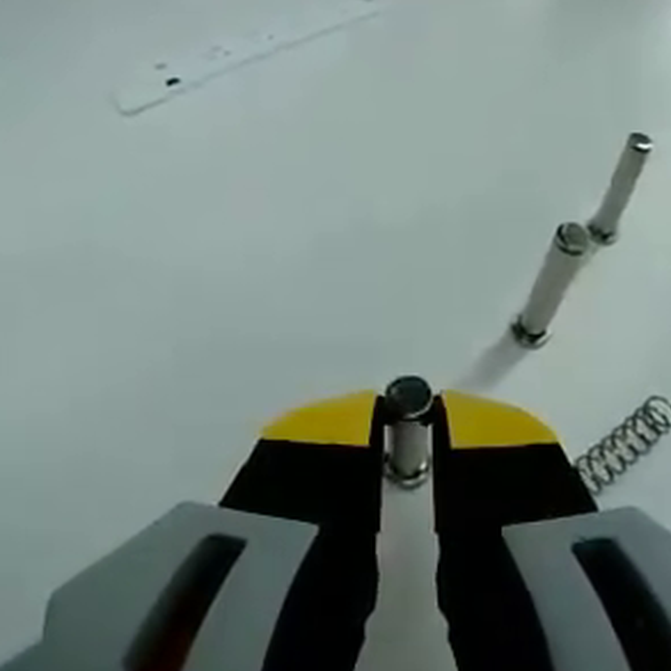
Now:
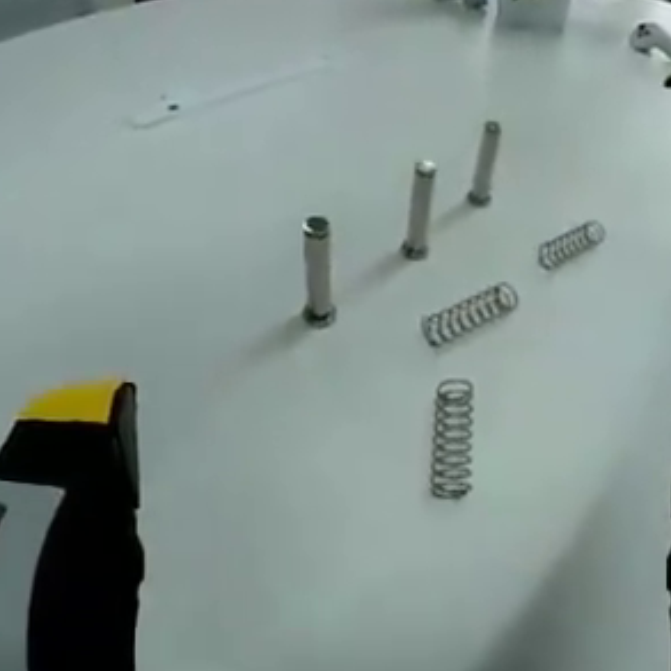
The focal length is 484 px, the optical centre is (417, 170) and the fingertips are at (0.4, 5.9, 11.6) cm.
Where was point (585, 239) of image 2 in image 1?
out of view
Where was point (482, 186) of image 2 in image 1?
[611, 214]
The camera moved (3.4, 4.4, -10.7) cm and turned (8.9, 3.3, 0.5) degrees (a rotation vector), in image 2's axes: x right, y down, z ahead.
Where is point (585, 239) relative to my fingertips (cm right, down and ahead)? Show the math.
Match in image 1: out of view, so can't triangulate
Depth by eye ≈ 29.3 cm
Right of the camera ≈ 10.7 cm
Down from the camera ≈ 4.4 cm
From the fingertips = (right, down, depth) − fingertips = (10.7, 4.4, 29.3) − (0.4, 5.9, 11.6) = (10.3, -1.5, 17.7) cm
Between the fingers? no
